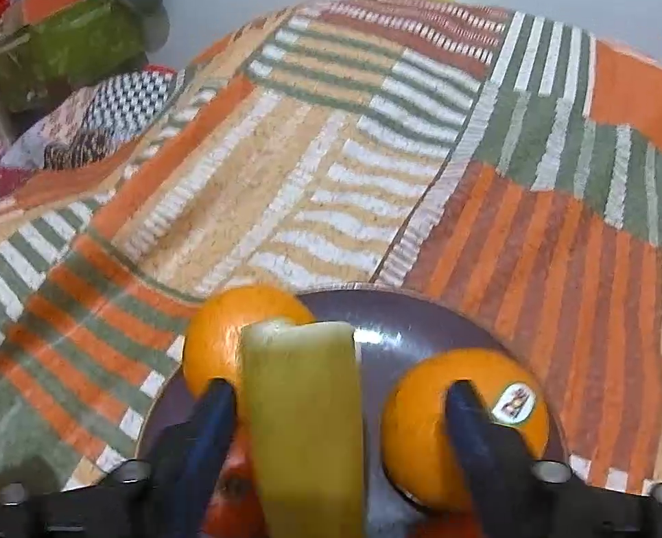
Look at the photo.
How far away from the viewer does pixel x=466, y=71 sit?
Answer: 13.8 in
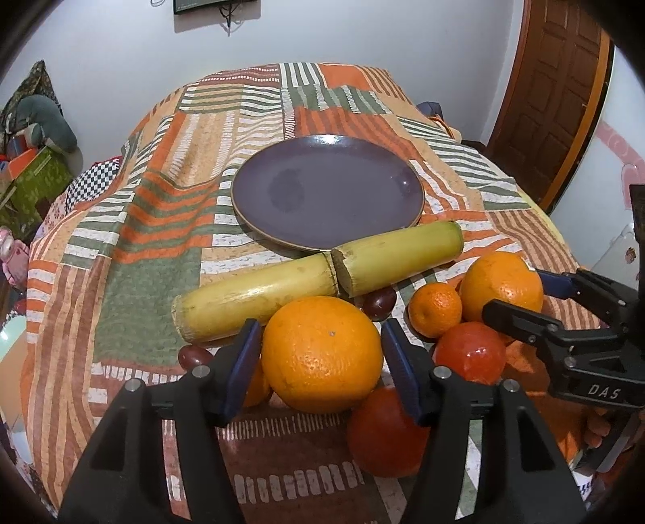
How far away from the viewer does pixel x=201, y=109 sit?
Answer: 13.5 in
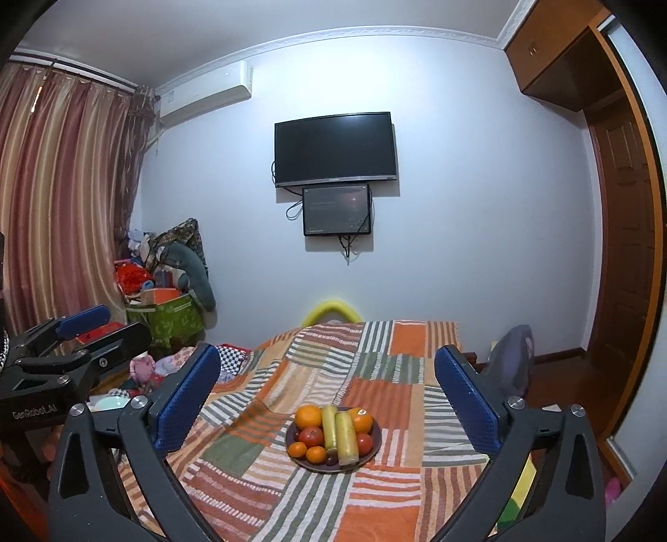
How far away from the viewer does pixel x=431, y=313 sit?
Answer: 59.3 in
